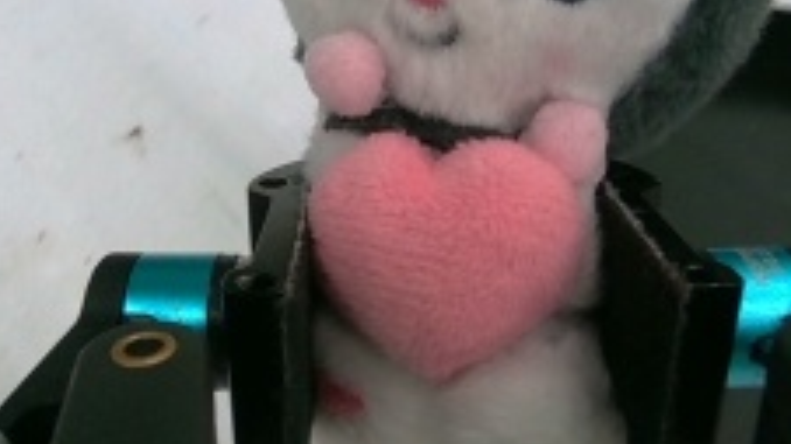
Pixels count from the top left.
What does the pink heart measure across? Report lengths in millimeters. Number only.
28
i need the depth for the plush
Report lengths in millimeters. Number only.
85
